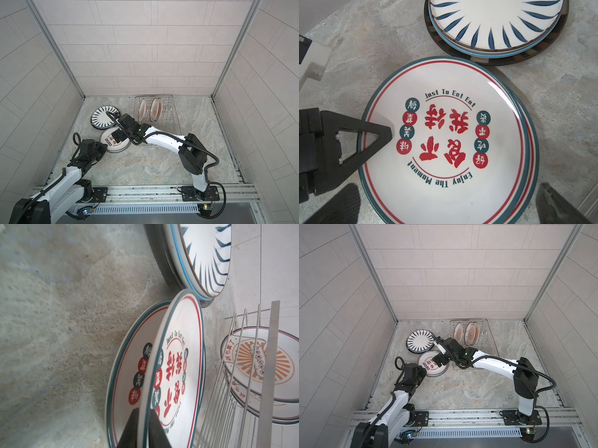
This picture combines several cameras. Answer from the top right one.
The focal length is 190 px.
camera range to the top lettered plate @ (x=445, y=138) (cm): 24.2
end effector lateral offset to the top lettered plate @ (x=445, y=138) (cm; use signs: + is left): -0.7
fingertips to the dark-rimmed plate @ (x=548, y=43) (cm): 25.0
